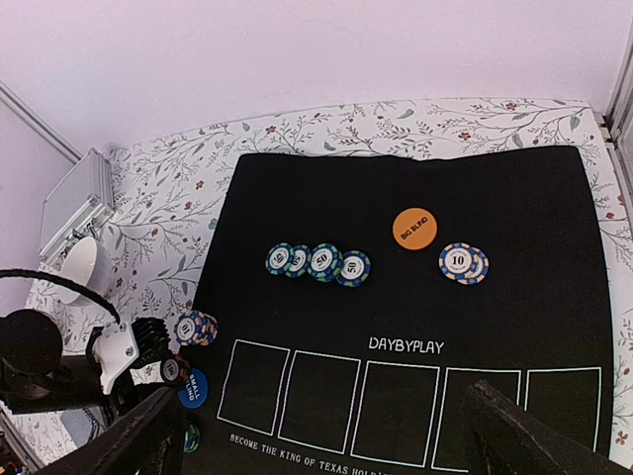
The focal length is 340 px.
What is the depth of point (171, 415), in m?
0.089
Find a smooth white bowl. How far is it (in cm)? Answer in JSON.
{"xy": [97, 274], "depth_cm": 43.6}
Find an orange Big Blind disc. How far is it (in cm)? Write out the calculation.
Position in the image: (413, 225)
Edges: (393, 229), (436, 229)
Size in pixels = 436 - 393 = 43 px
True size ~ 4.7 cm
Distance from the camera = focal length * true size / size in pixels = 340 * 4.7 / 43 = 37.2 cm
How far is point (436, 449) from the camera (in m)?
0.244
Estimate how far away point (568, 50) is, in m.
0.297
